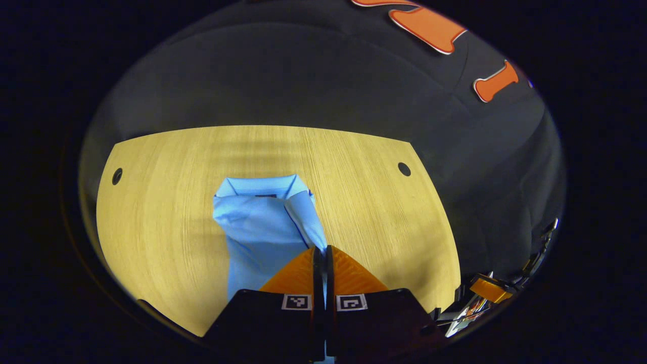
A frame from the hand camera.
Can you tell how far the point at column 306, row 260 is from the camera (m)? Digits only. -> 0.117
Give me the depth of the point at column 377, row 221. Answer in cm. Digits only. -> 31.6
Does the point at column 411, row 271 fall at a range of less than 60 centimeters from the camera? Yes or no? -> Yes
